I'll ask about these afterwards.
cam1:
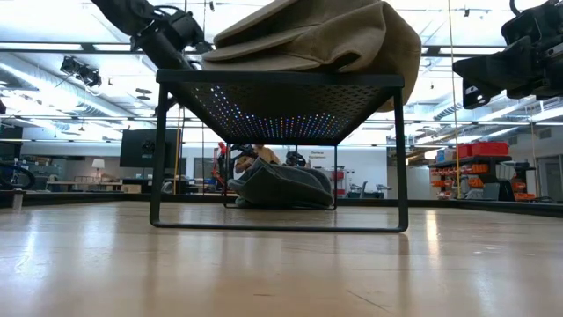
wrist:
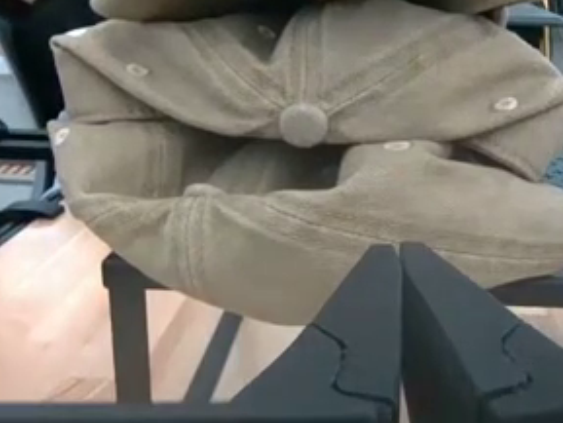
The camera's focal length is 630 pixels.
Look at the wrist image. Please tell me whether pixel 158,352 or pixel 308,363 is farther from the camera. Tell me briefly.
I'd go with pixel 158,352.
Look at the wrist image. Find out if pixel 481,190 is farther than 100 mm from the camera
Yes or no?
Yes.
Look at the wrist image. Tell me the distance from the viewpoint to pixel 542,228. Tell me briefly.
Pixel 542,228 sits about 209 mm away.
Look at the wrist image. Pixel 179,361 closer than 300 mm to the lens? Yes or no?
No.
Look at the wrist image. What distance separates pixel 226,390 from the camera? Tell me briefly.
Approximately 392 mm.
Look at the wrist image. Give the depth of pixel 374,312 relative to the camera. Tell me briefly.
That's 78 mm.
